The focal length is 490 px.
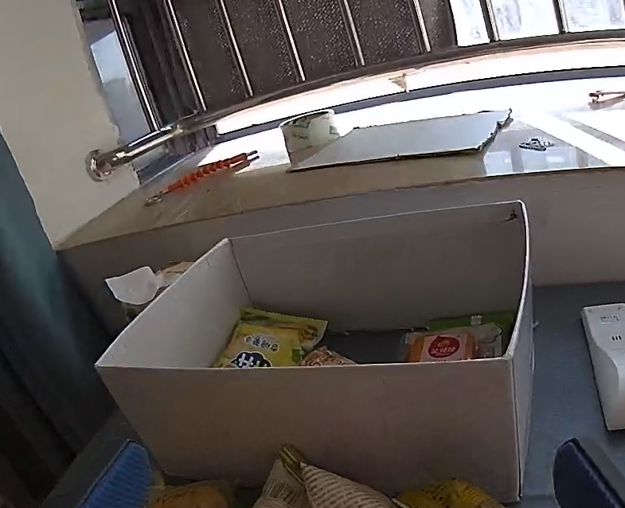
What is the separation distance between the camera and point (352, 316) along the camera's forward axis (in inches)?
18.80

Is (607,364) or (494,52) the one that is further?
(494,52)

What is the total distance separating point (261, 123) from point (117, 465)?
113.4cm

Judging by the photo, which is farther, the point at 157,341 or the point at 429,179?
the point at 429,179

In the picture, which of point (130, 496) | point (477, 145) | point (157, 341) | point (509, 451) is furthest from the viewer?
point (477, 145)

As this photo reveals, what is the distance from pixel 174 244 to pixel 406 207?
317mm

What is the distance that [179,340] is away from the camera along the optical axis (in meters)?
0.420

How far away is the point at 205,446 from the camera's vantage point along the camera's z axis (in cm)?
32.5

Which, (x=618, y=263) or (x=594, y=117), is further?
(x=594, y=117)

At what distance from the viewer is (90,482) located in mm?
84

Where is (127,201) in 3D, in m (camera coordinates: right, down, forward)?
(-0.360, -0.106, 0.908)

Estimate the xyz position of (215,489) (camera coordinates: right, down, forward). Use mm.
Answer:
(-70, 162, 309)

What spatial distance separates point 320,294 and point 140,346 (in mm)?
183

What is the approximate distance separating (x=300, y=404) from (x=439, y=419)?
7.9 cm

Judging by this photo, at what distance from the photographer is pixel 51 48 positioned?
0.801 meters

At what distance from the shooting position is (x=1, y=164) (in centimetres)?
63.1

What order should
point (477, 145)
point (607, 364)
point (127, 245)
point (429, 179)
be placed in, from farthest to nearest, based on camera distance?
point (127, 245) → point (477, 145) → point (429, 179) → point (607, 364)

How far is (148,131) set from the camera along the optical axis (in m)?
1.078

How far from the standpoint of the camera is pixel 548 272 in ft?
1.513

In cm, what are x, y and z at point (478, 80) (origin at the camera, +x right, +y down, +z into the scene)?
(32.9, -35.7, 91.2)

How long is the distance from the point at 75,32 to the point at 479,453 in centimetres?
102.7

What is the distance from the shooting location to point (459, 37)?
31.87 inches

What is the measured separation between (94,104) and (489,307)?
86.5 centimetres
